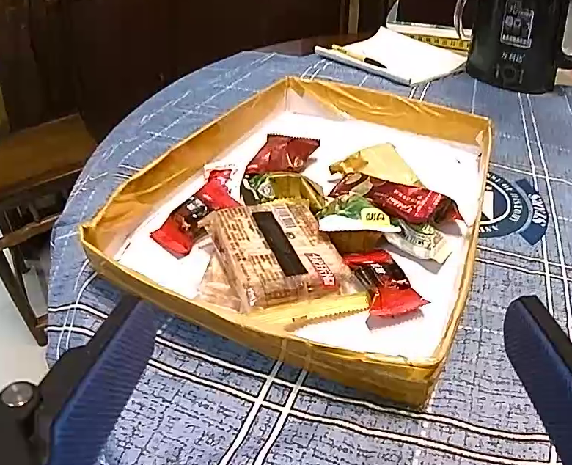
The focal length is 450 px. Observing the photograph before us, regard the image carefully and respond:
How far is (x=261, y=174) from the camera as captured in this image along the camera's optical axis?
34.9 centimetres

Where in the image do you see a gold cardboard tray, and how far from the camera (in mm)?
(156,200), 333 mm

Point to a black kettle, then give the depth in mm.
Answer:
(526, 17), 529 mm

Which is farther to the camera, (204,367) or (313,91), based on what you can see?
(313,91)

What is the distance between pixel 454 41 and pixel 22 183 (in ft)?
3.234

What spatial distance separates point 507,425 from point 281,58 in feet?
2.014

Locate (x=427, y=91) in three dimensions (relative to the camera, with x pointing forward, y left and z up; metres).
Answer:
(0.573, -0.192, 0.191)

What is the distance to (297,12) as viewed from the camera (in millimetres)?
1593

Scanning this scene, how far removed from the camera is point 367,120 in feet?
1.505

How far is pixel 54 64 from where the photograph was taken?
3.696 ft

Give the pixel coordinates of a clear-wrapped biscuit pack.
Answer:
(277, 255)

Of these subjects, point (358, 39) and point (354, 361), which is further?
point (358, 39)

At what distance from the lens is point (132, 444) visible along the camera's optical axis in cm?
19.5

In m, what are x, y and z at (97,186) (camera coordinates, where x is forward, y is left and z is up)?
(0.382, 0.171, 0.037)

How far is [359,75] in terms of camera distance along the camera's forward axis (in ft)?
1.985

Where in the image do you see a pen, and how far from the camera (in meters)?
(356, 56), 0.664 meters

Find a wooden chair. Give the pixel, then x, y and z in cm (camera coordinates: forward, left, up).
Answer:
[24,141], at (106.7, 72.0, 22.3)

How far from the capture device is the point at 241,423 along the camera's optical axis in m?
0.208

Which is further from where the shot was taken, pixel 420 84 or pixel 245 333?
pixel 420 84

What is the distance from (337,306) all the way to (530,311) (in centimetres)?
16.6

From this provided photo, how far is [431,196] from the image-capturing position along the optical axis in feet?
0.995

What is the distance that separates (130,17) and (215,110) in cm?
95.0
